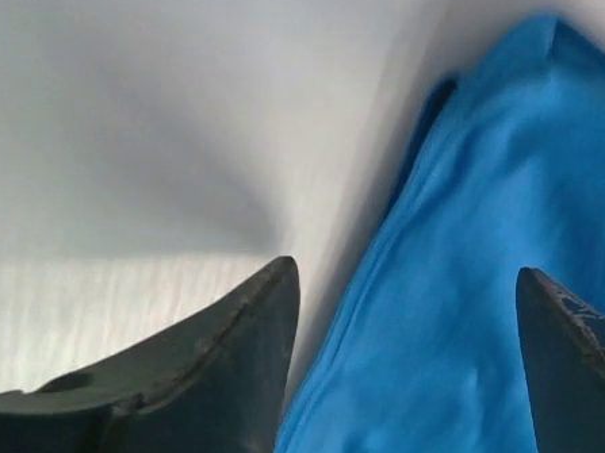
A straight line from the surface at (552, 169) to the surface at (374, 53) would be 75 millimeters long.
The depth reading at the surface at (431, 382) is 208 millimeters.
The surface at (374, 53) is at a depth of 137 millimeters.
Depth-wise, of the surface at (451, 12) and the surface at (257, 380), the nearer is the surface at (257, 380).
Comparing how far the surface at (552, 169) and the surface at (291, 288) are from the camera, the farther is the surface at (552, 169).
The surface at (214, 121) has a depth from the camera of 132 millimeters.
